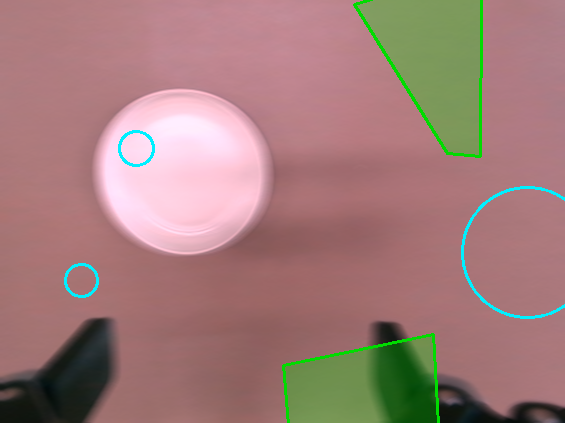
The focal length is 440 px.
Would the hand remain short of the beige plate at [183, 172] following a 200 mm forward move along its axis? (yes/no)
yes
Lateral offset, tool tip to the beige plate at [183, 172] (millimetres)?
left by 98 mm
